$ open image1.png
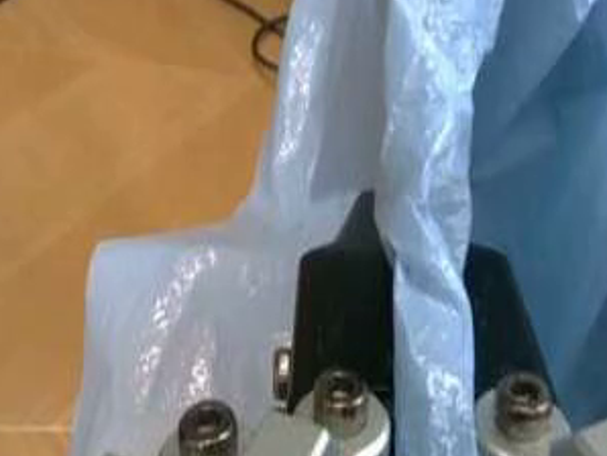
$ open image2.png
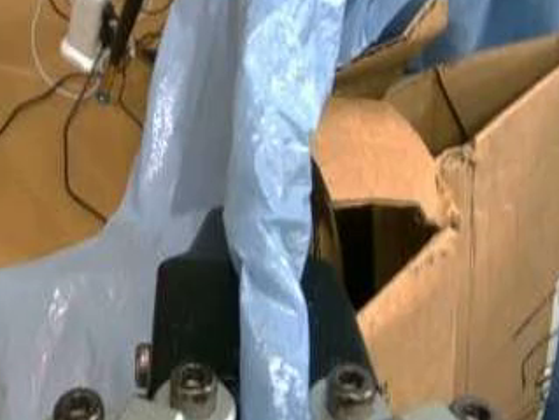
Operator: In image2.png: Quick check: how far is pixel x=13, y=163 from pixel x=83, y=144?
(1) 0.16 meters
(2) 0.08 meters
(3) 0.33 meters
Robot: 1
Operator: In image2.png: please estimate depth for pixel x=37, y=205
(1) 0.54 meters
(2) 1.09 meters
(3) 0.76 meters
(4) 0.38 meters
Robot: 2
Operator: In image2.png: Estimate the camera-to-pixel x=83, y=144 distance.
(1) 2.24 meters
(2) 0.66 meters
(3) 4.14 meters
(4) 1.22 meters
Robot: 4
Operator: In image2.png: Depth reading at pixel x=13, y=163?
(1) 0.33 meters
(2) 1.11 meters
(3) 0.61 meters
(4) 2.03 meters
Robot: 2
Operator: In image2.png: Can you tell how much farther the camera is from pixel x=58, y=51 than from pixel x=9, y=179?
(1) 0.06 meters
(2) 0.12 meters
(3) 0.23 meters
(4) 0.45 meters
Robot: 3
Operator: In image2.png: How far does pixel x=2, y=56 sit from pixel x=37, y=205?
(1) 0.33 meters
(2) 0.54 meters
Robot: 1
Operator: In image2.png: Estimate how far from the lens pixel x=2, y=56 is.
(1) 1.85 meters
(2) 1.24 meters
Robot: 2
